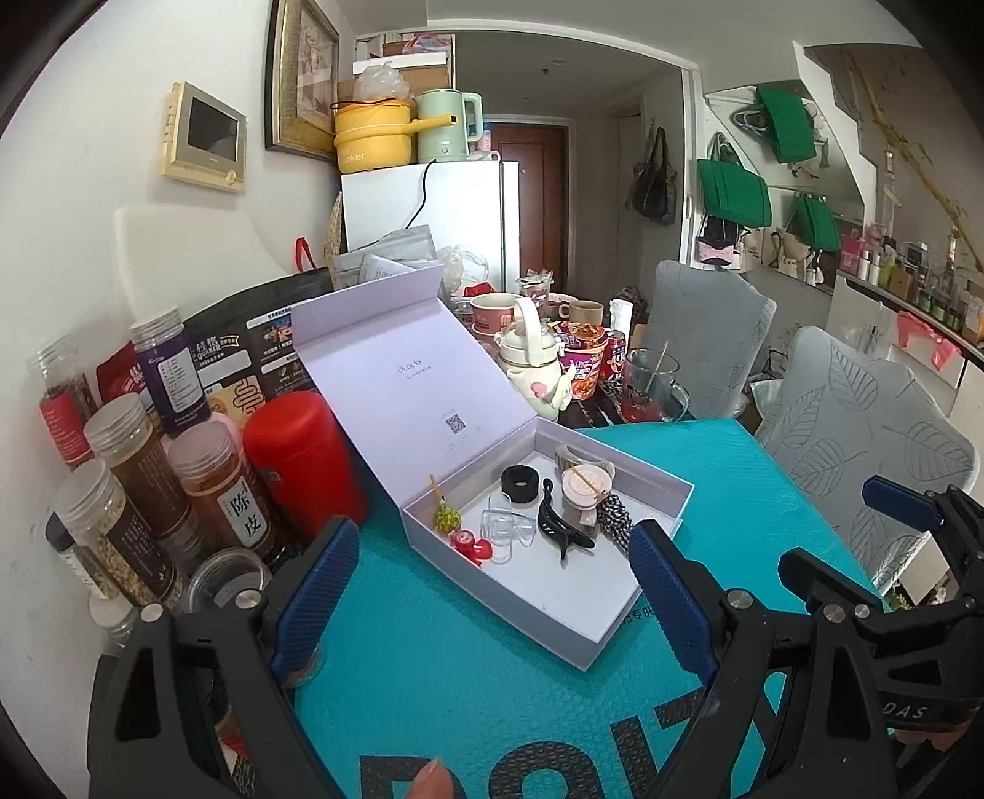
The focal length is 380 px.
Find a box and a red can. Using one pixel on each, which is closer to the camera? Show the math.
Box: at (415, 392), depth ≈ 42.2 cm
Red can: at (613, 359), depth ≈ 68.1 cm
Compare the depths: 42.2 < 68.1
Closer: box
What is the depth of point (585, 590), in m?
0.327
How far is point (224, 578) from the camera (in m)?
0.239
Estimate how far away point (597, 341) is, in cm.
60.1
